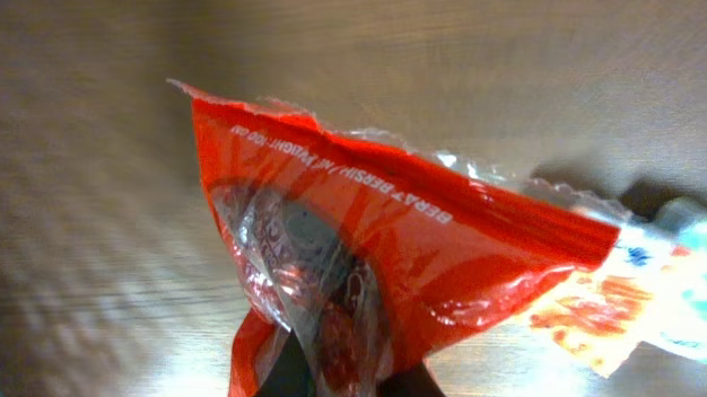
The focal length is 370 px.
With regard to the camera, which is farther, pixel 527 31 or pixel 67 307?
pixel 67 307

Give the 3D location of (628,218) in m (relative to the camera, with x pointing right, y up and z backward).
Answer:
(0.160, -0.011, -0.211)

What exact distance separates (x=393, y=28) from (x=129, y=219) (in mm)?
220

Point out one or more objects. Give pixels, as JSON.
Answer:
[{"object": "red packet", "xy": [385, 254]}]

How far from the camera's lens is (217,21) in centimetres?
21.3

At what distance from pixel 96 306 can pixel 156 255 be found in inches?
3.00

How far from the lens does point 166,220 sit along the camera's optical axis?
0.26 metres

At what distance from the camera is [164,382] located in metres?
0.30

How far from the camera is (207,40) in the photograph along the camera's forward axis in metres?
0.22

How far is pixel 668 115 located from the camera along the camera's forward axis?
0.651 ft

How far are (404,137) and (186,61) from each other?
14.0 cm

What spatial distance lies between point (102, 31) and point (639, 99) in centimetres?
31.6

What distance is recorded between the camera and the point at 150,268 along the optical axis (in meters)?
0.27

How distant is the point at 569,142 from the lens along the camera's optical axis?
209 mm

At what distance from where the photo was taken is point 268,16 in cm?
20.9

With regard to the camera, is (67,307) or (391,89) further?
(67,307)

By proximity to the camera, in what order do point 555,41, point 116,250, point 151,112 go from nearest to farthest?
point 555,41 < point 151,112 < point 116,250

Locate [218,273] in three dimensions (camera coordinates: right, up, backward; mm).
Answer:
(-97, -54, -263)
